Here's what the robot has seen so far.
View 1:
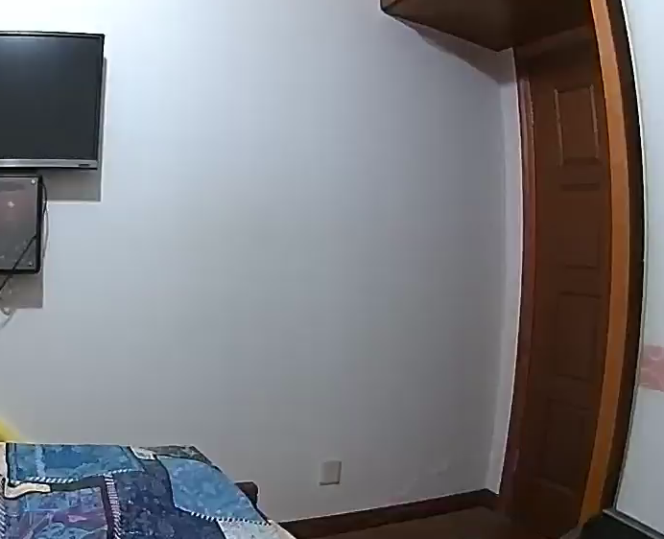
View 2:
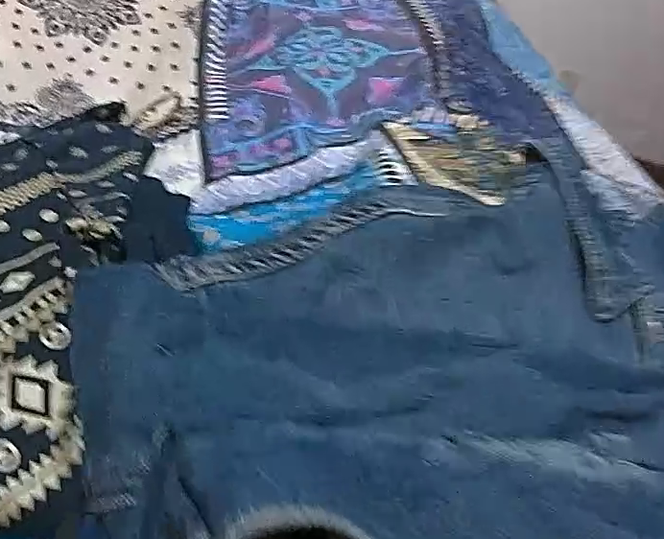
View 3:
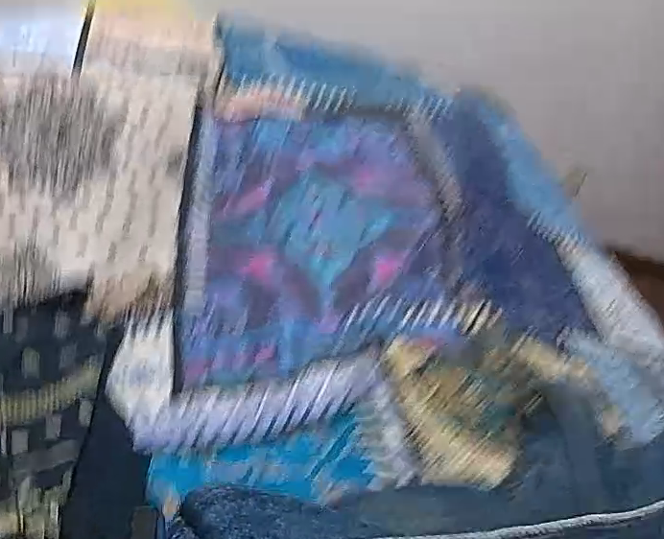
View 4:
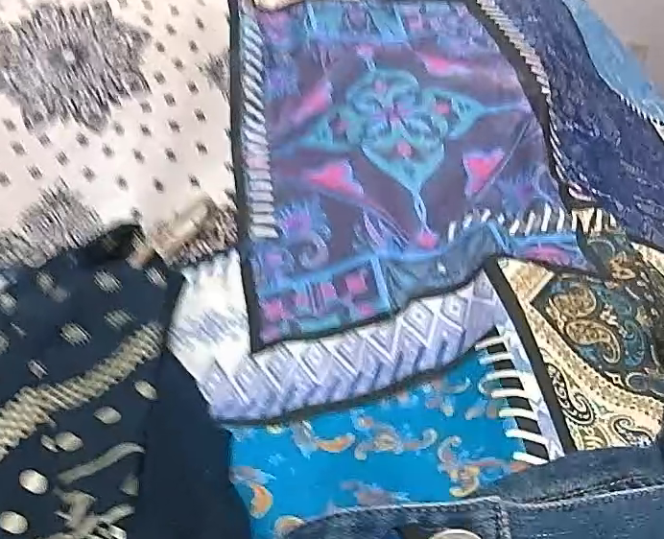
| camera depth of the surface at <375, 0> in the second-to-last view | 1.3 m |
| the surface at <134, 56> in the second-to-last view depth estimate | 0.5 m |
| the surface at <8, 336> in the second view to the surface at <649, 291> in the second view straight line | 0.3 m |
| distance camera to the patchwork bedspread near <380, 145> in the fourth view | 0.3 m |
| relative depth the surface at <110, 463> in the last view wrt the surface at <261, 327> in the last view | -0.1 m |
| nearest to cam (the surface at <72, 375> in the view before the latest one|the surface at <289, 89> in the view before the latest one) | The surface at <72, 375> in the view before the latest one |
